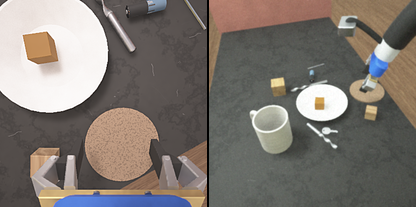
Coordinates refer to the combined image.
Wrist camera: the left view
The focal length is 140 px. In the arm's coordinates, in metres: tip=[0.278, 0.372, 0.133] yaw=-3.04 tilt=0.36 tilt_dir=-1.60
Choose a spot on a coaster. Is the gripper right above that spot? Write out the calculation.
Coaster: at (120, 144)
Where the gripper would land: (113, 135)
Gap right in the picture ~ 0.010 m
Gap up in the picture ~ -0.012 m
Picture right, in the arm's axes = (cos(yaw), sin(yaw)) = (cos(-3.04), sin(-3.04)) = (-0.995, -0.101)
Picture up, in the arm's axes = (-sin(yaw), cos(yaw)) = (0.101, -0.995)
Move = gap right * picture right + gap up * picture up = 0.010 * (-0.995, -0.101) + (-0.012) * (0.101, -0.995) = (-0.011, 0.011) m
Goal = tip + move = (0.278, 0.372) + (-0.011, 0.011) = (0.267, 0.383) m
Distance to move = sqrt((-0.011)**2 + 0.011**2) = 0.016 m
Lined up (within 0.02 m)? 0.016 < 0.02, so yes
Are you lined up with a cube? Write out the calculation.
Cube: at (41, 158)
Where the gripper would land: (113, 135)
Gap right in the picture ~ -0.087 m
Gap up in the picture ~ -0.019 m
Picture right, in the arm's axes = (cos(yaw), sin(yaw)) = (cos(-3.04), sin(-3.04)) = (-0.995, -0.101)
Picture up, in the arm's axes = (-sin(yaw), cos(yaw)) = (0.101, -0.995)
Move = gap right * picture right + gap up * picture up = -0.087 * (-0.995, -0.101) + (-0.019) * (0.101, -0.995) = (0.085, 0.028) m
Goal = tip + move = (0.278, 0.372) + (0.085, 0.028) = (0.363, 0.400) m
Distance to move = sqrt(0.085**2 + 0.028**2) = 0.089 m
Lined up (within 0.02 m)? 0.089 >= 0.02, so no
